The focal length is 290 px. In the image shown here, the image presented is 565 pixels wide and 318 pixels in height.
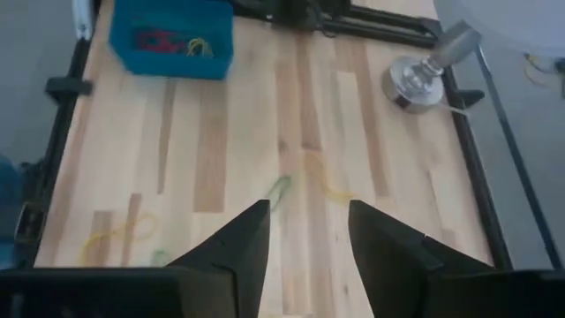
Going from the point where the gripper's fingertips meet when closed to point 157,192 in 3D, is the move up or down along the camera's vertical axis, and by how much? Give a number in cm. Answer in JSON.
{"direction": "down", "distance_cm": 2.8}

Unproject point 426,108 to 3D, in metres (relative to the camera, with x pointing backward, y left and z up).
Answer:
(-0.594, -0.299, 0.109)

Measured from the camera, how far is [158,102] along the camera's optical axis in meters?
0.474

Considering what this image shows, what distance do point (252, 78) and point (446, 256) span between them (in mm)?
514

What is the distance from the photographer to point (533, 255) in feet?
5.301

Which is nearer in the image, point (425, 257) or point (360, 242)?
point (425, 257)

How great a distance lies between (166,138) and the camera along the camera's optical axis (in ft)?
1.495

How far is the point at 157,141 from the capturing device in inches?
17.73

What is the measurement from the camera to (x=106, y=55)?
0.481 meters

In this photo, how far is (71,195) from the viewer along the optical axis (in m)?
0.394

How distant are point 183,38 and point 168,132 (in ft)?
0.637

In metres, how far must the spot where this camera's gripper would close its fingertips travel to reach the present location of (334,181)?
0.402

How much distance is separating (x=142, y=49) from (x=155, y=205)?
0.282m

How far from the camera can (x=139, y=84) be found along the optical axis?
47.7cm

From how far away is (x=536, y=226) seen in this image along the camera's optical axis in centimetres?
170.1

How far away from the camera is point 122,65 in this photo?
481 millimetres

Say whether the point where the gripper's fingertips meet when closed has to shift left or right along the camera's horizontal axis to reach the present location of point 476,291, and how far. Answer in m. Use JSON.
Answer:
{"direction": "right", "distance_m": 0.021}

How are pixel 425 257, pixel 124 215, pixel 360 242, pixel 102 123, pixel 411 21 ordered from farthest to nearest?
pixel 411 21, pixel 102 123, pixel 124 215, pixel 360 242, pixel 425 257

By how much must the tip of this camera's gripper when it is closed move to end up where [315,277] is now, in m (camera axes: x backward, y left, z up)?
(-0.327, -0.038, -0.160)

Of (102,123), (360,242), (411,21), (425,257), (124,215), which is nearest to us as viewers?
(425,257)

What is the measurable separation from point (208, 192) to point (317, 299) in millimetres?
230

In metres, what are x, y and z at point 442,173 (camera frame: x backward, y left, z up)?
(-0.569, -0.318, -0.026)

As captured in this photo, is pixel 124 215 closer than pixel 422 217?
Yes

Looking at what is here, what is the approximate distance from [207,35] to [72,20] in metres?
0.226

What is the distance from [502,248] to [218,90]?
1.952 feet

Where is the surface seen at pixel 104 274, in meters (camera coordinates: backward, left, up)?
(-0.035, 0.022, -0.014)
